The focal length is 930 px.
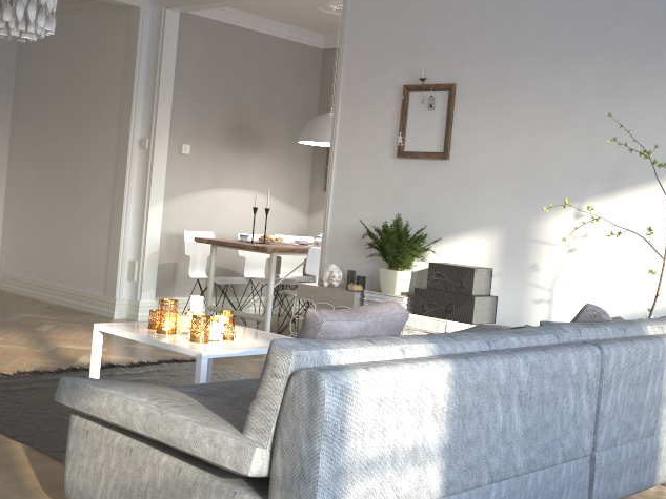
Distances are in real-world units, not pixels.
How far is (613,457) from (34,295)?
6309mm

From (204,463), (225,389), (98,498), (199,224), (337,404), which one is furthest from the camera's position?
(199,224)

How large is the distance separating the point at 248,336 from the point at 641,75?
8.37ft

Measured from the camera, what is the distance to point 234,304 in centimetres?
871

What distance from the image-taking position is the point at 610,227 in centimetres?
506

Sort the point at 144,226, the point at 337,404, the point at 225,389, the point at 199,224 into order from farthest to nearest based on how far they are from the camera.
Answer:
1. the point at 199,224
2. the point at 144,226
3. the point at 225,389
4. the point at 337,404

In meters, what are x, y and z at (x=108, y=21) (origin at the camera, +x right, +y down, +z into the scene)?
(-1.94, -1.98, 7.94)

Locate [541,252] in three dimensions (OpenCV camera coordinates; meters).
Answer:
(1.17, 0.02, 5.33)

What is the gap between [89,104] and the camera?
8085 millimetres

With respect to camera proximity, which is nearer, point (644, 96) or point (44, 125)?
point (644, 96)

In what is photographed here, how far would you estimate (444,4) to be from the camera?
5.80 m

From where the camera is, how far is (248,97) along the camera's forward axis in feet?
28.3

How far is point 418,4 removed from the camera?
5934mm

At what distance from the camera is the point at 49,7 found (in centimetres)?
410

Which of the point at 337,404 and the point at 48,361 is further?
the point at 48,361

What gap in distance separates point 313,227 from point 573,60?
177 inches

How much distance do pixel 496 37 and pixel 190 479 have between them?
3.80m

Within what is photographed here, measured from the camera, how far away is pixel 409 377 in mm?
2494

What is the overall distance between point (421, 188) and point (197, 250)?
107 inches

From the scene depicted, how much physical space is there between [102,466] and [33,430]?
137 cm

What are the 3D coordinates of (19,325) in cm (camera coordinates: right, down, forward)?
(-235, 57, 690)

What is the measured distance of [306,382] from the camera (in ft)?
7.46
